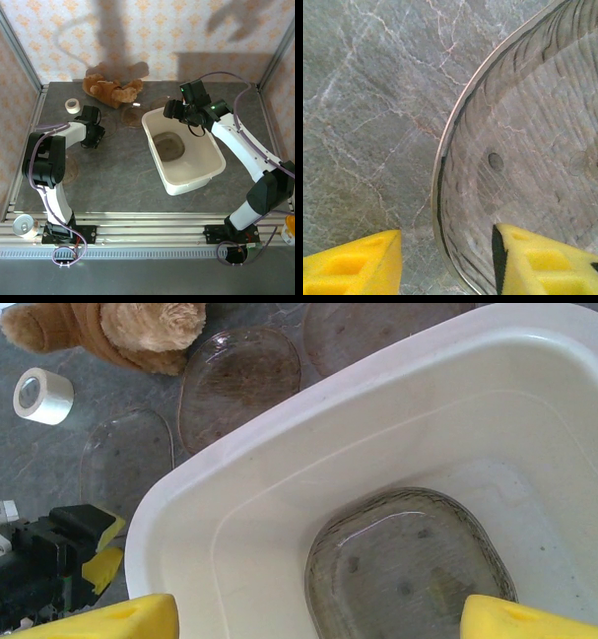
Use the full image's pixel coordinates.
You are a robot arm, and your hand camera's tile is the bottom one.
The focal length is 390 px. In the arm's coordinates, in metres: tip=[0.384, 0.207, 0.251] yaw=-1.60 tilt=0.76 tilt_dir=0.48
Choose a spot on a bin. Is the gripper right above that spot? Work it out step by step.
Bin: pixel (266, 491)
Spot straight below the gripper: (440, 566)
Error right in the picture ≈ -0.079 m
Error up in the picture ≈ 0.046 m
Picture right, in the arm's axes = (cos(yaw), sin(yaw)) = (cos(-1.60), sin(-1.60)) = (-0.029, -1.000)
Picture up, in the arm's axes = (-sin(yaw), cos(yaw)) = (1.000, -0.029)
Move = error right × picture right + error up × picture up = -0.079 × (-0.029, -1.000) + 0.046 × (1.000, -0.029) = (0.048, 0.078) m
Target = tip + move = (0.384, 0.207) + (0.048, 0.078) = (0.432, 0.285) m
Length of the move = √(0.048² + 0.078²) = 0.092 m
Lined up (within 0.02 m)? 0.092 ≥ 0.02, so no
